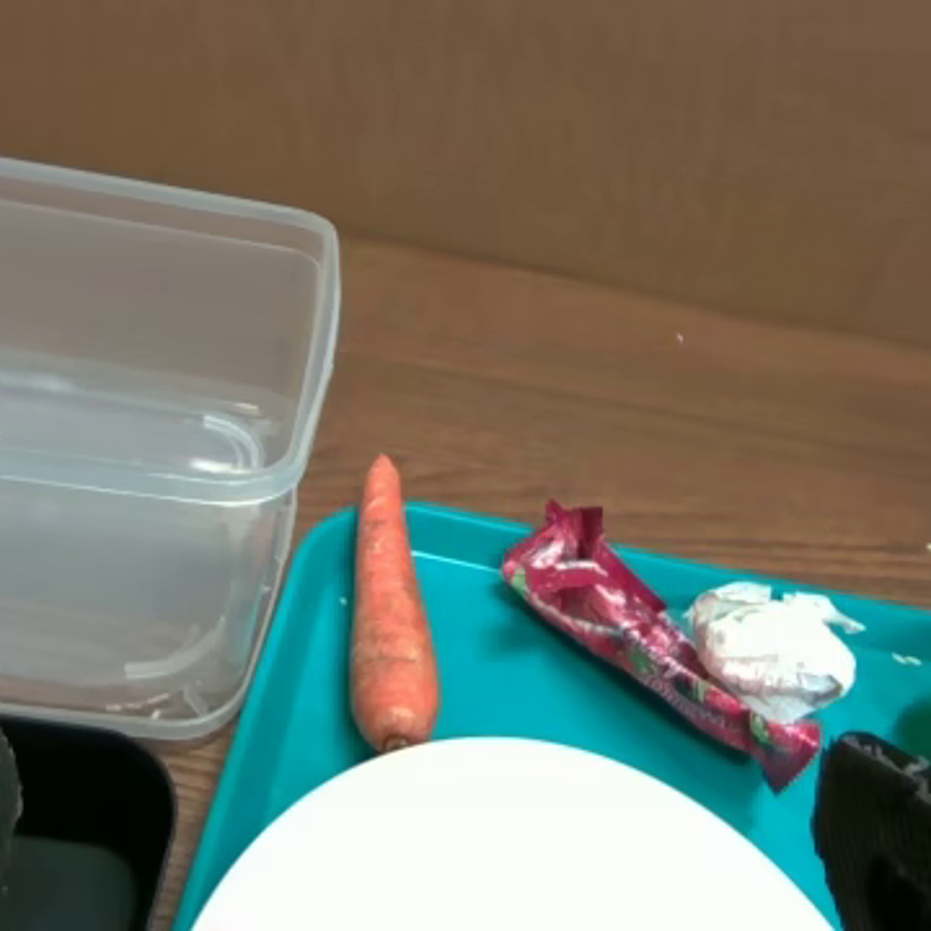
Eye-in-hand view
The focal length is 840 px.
Give the vertical distance between the gripper's pointing direction and the plate @ (495, 841) in the hand-mounted camera view. Use a full sentence.

To bring the jaws onto the plate @ (495, 841) vertically in the wrist view, the gripper should travel 13.0 centimeters down.

Am I, at my fingertips, closer than 30 centimeters to the carrot @ (391, 609)? Yes or no?

yes

left/right distance from the fingertips to the plate @ (495, 841)
Use a full sentence.

The side-to-side move that centers the gripper on the plate @ (495, 841) is 2.2 centimeters right.

How far should the end effector advance along its axis to be level with the plate @ (495, 841)? Use a full sentence.

Projected onto the approach axis, the distance from the fingertips to the plate @ (495, 841) comes to 9.9 centimeters.

